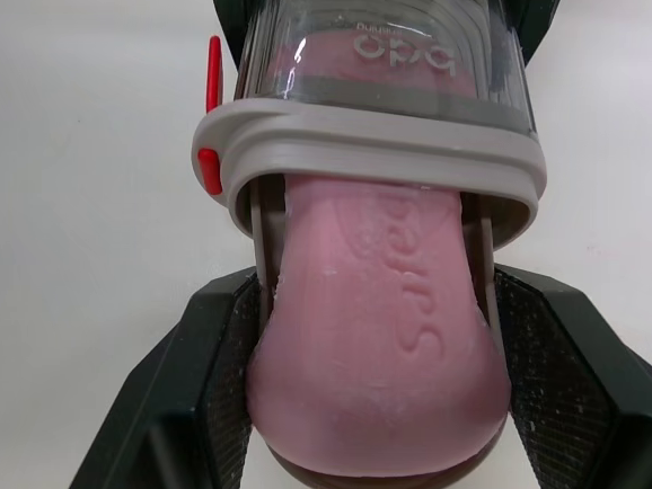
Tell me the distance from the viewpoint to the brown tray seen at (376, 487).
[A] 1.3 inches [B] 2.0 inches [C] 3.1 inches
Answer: [C]
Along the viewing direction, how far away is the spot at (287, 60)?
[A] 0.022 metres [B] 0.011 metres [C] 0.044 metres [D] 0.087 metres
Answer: [D]
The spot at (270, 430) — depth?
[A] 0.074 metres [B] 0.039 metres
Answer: [A]
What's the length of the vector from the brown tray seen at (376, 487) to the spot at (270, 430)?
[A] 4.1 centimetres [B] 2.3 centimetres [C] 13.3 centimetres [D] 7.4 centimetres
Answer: [B]
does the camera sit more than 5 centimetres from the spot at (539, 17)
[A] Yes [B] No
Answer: [A]
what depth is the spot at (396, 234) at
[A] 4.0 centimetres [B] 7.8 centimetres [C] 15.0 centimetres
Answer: [B]
